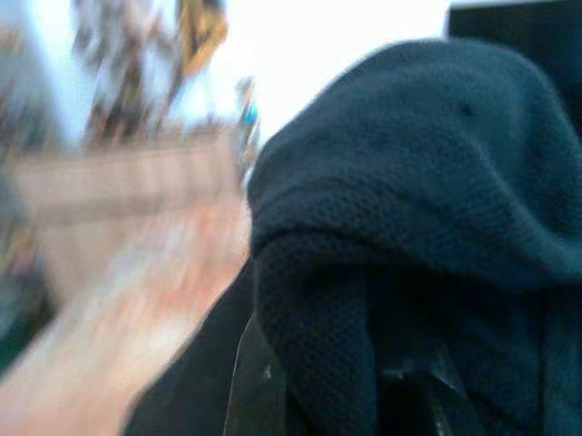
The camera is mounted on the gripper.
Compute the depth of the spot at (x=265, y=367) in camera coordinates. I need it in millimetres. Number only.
64
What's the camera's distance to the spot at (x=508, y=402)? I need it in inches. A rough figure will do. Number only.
3
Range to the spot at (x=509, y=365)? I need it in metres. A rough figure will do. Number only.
0.07
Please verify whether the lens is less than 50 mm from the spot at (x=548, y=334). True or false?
False
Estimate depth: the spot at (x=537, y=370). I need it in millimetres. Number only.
70
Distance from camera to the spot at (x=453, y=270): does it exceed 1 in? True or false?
True
